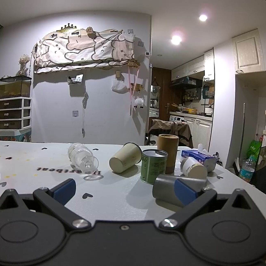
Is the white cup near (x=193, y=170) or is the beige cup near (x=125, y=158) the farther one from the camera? the beige cup
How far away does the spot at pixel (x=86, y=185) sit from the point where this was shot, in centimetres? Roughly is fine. 37 cm
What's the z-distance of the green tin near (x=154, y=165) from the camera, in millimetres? 396 mm
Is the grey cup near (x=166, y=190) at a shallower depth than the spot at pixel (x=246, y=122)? yes
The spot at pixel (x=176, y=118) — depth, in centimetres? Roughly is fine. 304 cm
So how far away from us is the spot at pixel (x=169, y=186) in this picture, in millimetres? 300 mm
